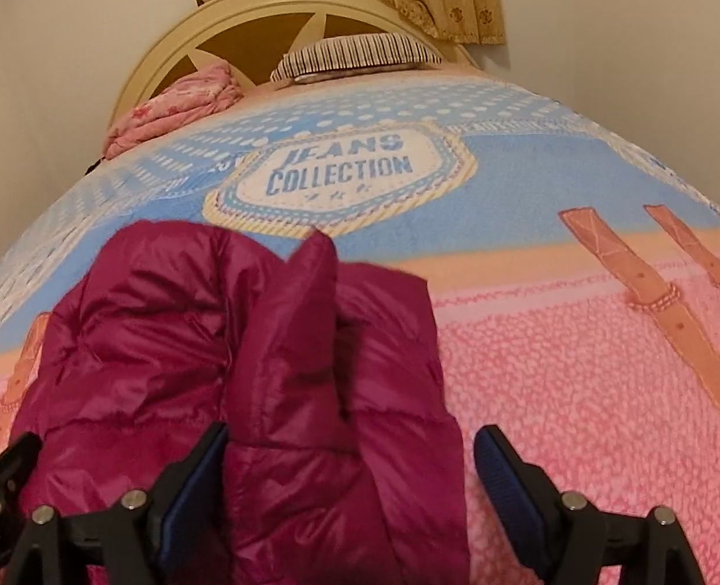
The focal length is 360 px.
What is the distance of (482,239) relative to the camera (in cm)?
26.9

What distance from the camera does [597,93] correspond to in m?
1.28

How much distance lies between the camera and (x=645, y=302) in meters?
0.19

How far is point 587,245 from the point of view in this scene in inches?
9.81

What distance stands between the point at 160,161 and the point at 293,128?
13.48 inches

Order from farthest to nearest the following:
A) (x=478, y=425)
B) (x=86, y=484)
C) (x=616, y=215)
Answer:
(x=616, y=215) → (x=478, y=425) → (x=86, y=484)

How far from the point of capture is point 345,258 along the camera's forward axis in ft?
0.89

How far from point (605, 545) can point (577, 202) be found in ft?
1.10

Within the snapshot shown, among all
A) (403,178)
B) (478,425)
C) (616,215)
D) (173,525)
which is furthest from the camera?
(403,178)

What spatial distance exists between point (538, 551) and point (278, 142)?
600 mm

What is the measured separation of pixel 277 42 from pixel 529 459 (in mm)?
1735

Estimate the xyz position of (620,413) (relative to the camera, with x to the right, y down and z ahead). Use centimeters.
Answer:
(13.6, 5.7, 14.0)

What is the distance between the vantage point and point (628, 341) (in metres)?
0.17

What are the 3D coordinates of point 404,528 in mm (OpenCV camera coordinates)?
(13, 67, 85)

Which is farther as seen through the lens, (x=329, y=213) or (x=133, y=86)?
(x=133, y=86)

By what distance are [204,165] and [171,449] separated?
55.2cm

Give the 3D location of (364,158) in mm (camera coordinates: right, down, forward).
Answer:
(7, -169, 425)

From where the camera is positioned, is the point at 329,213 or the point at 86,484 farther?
the point at 329,213

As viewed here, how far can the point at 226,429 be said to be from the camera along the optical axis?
0.314 feet

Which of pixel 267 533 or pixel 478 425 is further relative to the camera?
pixel 478 425

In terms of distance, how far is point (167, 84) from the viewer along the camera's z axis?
52.35 inches

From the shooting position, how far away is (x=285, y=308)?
10.7 centimetres

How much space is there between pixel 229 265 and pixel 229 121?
88.2 cm
